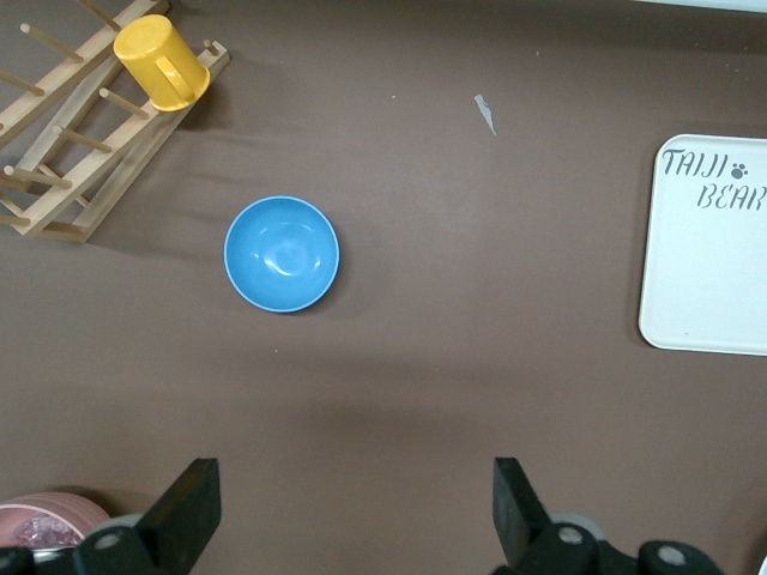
- How far left or right should I steer the arm to line up with the blue bowl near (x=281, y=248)? I need it in inches.
- 4.8 in left
- Distance the end effector must still advance to draw even with the blue bowl? I need it in inches.
- 16.5 in
- Tell me whether the blue bowl is above or below the gripper axis in the wrist view, and how far. I need it in inches.
- 3.2 in up
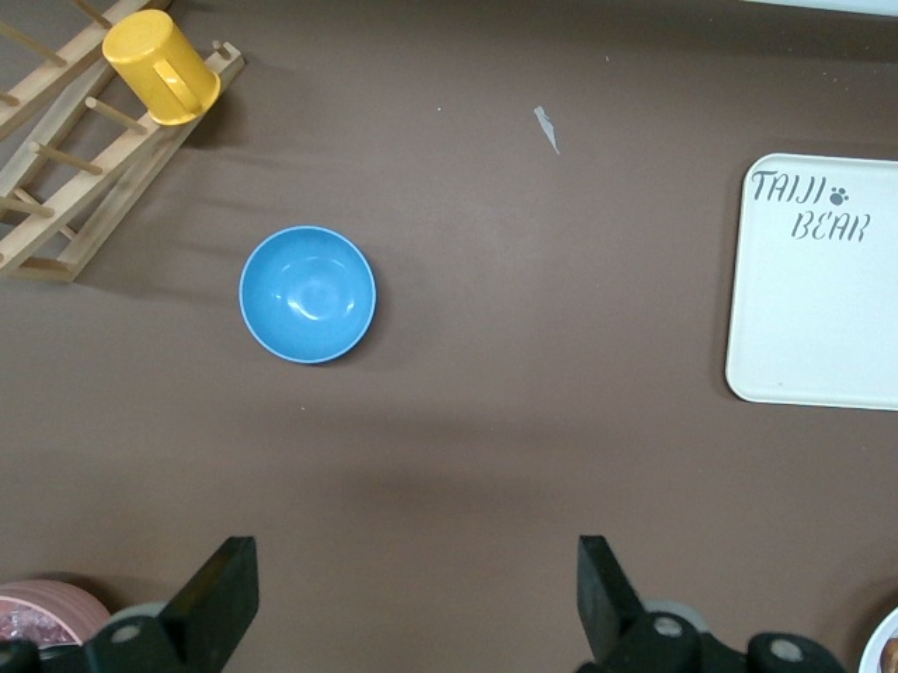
- How far left or right should I steer the arm to line up with the blue bowl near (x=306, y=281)? I need it in inches.
- 5.7 in left
- Distance the end effector must still advance to draw even with the blue bowl? I need it in inches.
- 16.3 in
- Tell me whether the blue bowl is above or below the gripper axis in the wrist view, and how far. I need it in inches.
- 3.6 in up
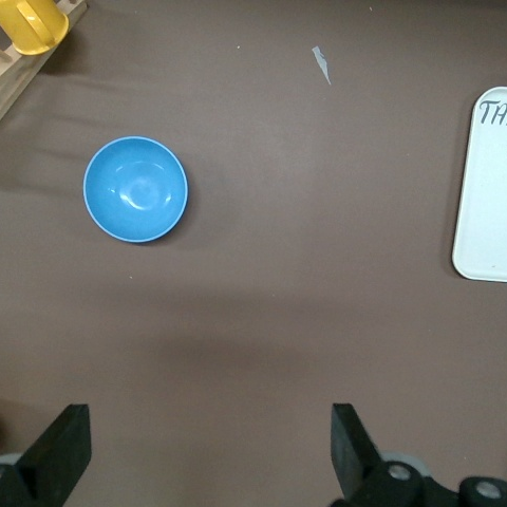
- How far left or right should I steer the arm to line up with the blue bowl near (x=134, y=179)? I need it in inches.
- 5.2 in left
- Distance the end effector must still advance to draw even with the blue bowl? I need it in inches.
- 16.1 in
- Tell me whether the blue bowl is above or below the gripper axis in the wrist view, and how far. I need it in inches.
- 5.3 in up
